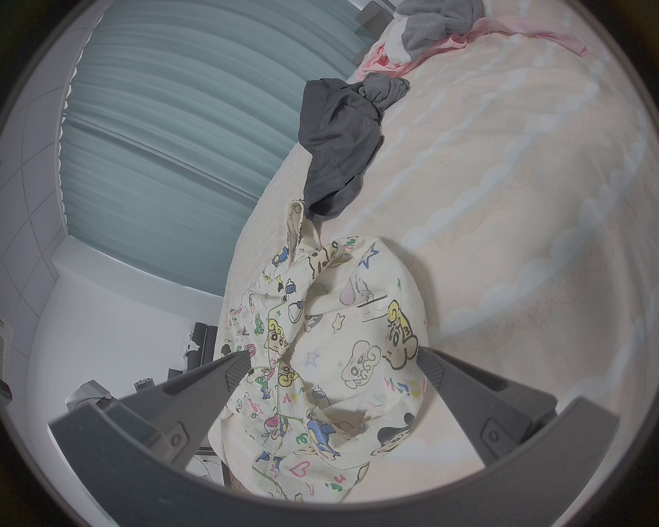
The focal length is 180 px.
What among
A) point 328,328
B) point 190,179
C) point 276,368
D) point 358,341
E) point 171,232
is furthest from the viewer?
point 171,232

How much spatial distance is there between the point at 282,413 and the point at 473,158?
0.319 meters

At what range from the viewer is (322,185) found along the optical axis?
0.275 meters

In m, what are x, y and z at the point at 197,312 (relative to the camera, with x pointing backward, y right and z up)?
(-1.999, -1.763, -0.647)

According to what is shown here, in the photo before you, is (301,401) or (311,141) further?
(311,141)

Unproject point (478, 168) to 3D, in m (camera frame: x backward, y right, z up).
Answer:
(-0.109, 0.125, 0.079)

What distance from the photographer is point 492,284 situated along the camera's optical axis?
0.088 metres

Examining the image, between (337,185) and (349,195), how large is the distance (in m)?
0.027

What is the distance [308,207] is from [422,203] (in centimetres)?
16.1

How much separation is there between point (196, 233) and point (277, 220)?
5.237 feet

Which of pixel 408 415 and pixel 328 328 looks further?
pixel 328 328

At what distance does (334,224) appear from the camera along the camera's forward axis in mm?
256

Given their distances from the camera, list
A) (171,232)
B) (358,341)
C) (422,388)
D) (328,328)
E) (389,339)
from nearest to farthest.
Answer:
(422,388)
(389,339)
(358,341)
(328,328)
(171,232)

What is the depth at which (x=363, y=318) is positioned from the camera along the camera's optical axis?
0.160 m

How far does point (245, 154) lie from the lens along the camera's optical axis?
115.4cm

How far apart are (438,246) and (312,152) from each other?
387 mm

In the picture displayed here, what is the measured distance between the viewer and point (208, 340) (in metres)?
1.895

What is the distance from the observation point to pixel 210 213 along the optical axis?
4.723ft

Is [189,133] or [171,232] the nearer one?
[189,133]

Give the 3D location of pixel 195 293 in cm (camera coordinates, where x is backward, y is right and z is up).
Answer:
(-210.7, -187.0, -41.6)

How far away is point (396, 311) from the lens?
0.385 feet

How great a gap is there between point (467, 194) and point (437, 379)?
0.442ft

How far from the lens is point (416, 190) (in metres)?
0.159
